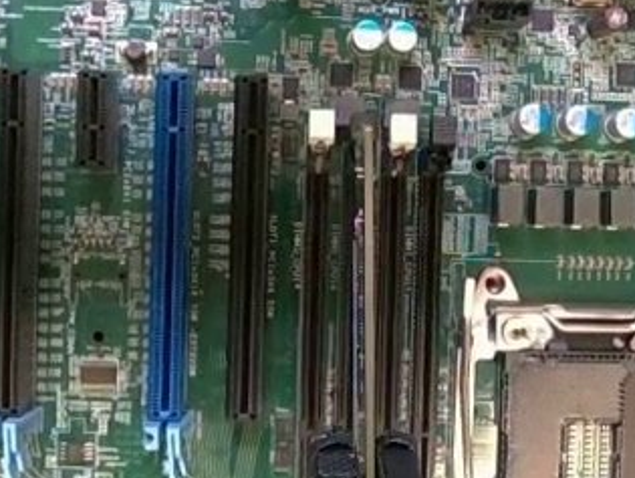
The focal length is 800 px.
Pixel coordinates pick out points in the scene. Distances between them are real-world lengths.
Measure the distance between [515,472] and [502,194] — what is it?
0.250 ft

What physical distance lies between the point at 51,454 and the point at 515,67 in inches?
6.48

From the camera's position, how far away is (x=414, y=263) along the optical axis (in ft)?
0.707

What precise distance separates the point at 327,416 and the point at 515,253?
6.8cm

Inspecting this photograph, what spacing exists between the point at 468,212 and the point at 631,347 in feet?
0.193

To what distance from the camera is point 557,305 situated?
8.61 inches

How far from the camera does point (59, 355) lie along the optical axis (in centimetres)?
21.1

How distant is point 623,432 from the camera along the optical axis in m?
0.220

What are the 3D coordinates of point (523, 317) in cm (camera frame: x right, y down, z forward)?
(5.6, 2.1, 21.7)

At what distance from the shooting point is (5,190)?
201 millimetres

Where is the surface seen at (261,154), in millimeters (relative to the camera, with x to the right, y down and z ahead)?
(-15, -22, 208)

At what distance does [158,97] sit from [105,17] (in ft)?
0.096

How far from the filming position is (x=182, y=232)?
0.684ft

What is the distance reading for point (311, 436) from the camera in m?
0.213

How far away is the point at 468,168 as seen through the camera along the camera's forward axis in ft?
0.718

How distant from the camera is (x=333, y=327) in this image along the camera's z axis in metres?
0.214

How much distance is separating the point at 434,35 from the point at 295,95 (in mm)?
42

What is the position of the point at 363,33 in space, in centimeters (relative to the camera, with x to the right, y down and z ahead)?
(1.2, -5.4, 20.9)
